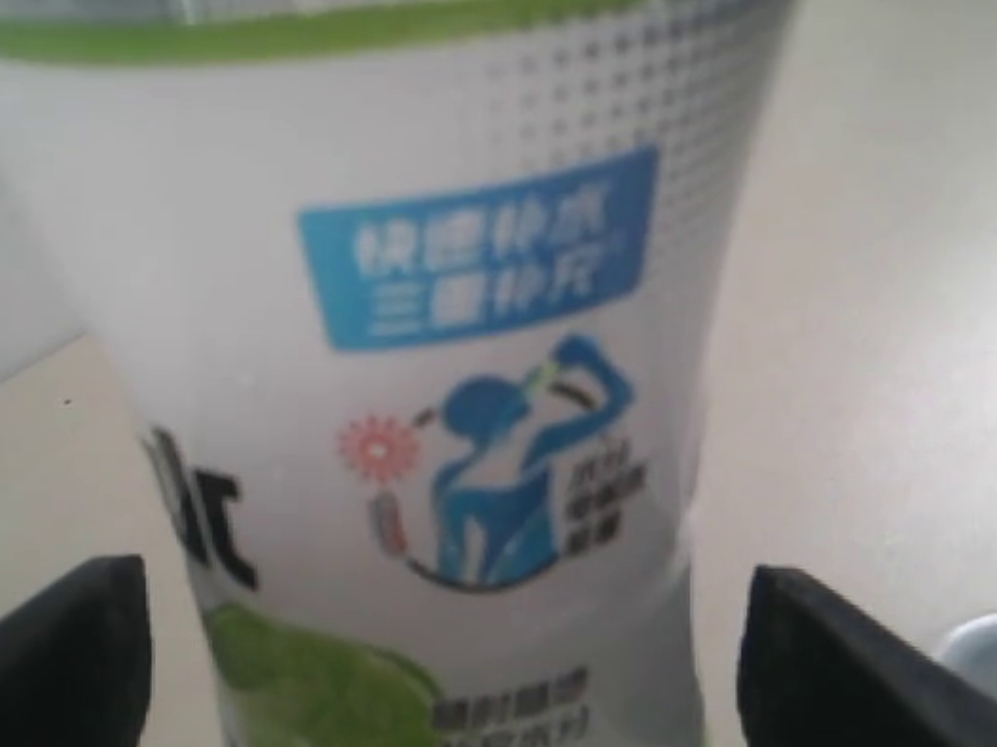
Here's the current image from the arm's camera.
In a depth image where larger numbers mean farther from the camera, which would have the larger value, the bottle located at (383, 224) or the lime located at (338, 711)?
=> The lime
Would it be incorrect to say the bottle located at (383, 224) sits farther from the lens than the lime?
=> Yes
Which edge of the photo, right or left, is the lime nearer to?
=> Left
